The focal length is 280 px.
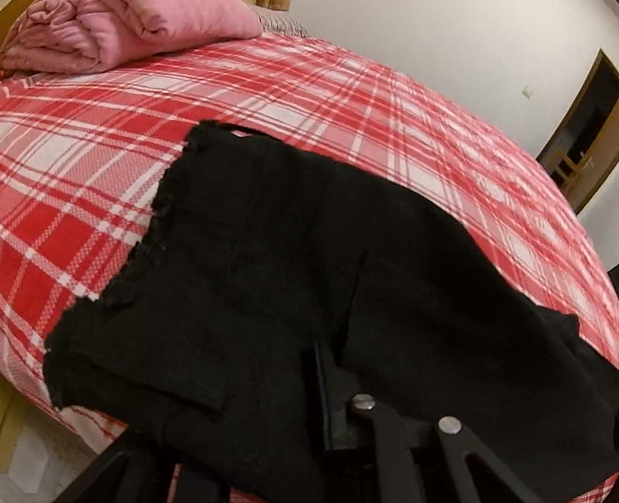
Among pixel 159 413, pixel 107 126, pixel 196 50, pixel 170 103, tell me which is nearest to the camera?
pixel 159 413

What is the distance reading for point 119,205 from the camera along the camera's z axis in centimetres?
14.8

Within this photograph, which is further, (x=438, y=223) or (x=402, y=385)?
(x=438, y=223)

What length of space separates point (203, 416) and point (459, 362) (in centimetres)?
14.0

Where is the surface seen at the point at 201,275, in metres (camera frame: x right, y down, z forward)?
(-0.047, 0.010, 0.117)

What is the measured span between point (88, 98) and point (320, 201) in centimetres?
31.0

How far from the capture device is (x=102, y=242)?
131mm

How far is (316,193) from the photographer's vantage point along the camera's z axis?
0.502 ft

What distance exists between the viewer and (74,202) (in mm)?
138

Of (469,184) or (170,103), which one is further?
(469,184)

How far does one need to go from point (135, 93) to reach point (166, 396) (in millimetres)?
321

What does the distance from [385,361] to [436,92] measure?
1.354m

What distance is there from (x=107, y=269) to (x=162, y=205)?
47mm

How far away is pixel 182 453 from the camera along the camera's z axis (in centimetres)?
5.4

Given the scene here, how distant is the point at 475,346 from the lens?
142 mm

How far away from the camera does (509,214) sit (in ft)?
1.168

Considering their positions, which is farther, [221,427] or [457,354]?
[457,354]

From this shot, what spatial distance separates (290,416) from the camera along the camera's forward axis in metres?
0.084

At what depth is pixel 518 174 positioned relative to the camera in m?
0.594

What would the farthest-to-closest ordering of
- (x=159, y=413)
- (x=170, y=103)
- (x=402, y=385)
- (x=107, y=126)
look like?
(x=170, y=103)
(x=107, y=126)
(x=402, y=385)
(x=159, y=413)

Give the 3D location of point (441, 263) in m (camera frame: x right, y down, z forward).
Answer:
(0.077, 0.006, 0.153)

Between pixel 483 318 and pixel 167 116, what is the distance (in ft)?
0.976

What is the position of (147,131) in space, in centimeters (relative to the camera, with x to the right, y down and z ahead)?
(-13.5, -10.7, 19.7)
